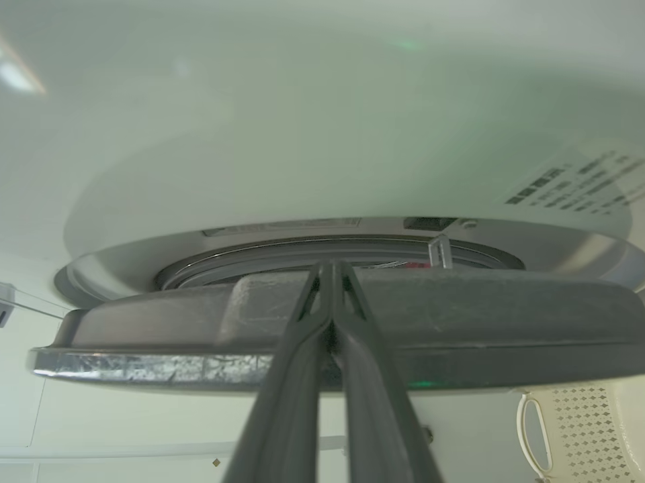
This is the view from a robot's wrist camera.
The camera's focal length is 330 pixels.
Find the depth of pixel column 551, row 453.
around 370 mm
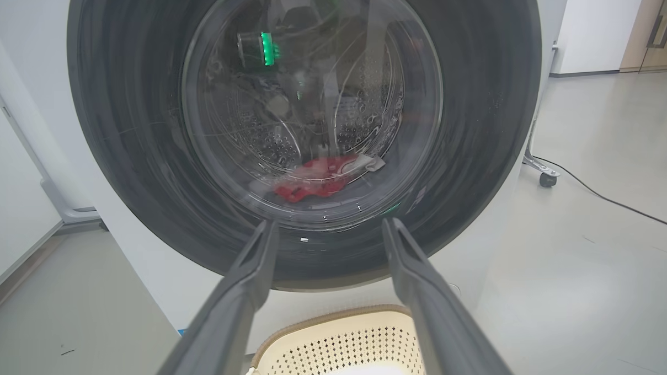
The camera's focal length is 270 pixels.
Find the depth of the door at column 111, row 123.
around 239 mm
